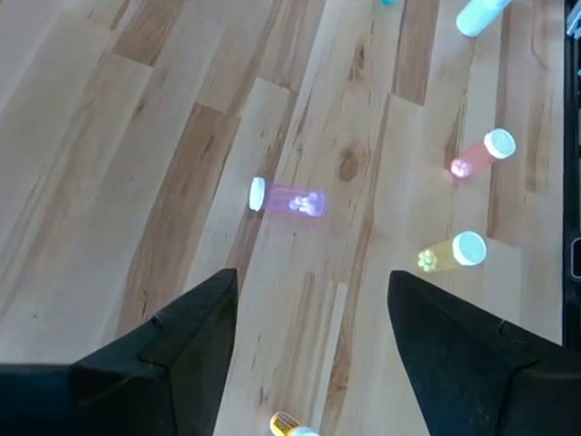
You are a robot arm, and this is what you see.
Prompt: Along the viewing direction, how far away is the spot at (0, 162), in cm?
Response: Roughly 29.4 cm.

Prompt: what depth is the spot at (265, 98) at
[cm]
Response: Roughly 37.2 cm.

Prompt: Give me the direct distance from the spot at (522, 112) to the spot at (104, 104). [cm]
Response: Roughly 44.8 cm.

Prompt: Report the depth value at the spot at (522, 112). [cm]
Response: Roughly 45.9 cm.

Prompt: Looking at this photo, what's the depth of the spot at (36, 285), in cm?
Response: Roughly 27.8 cm.

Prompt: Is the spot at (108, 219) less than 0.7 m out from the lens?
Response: Yes.

